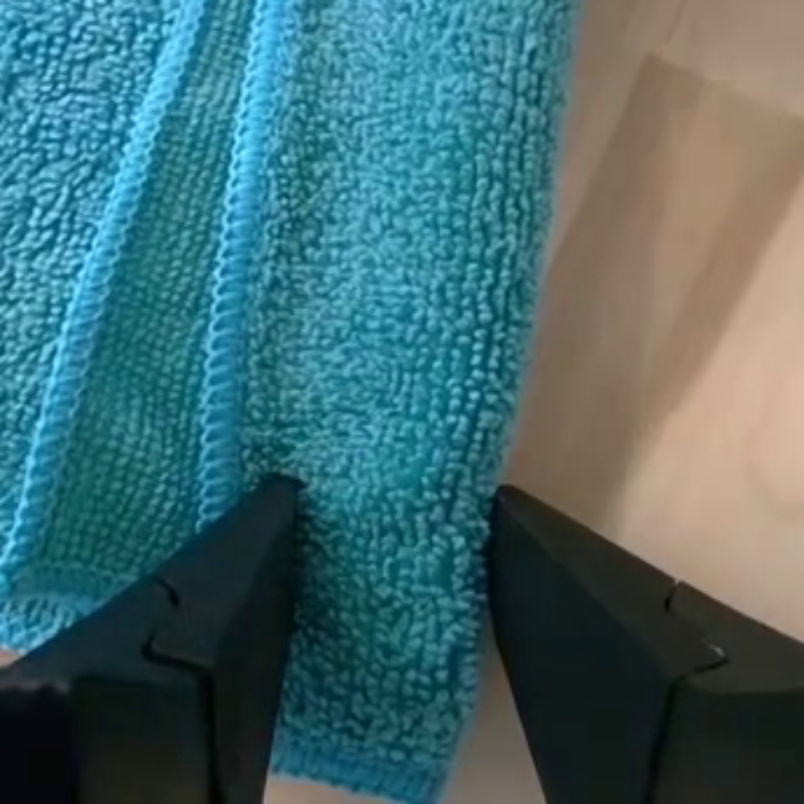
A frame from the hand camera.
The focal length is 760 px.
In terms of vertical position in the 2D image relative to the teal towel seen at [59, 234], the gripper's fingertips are further down.
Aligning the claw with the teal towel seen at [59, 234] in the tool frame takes 5 centimetres left and 4 centimetres up.
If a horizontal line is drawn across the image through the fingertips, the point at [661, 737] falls below it.
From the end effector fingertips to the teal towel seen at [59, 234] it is 7 centimetres.
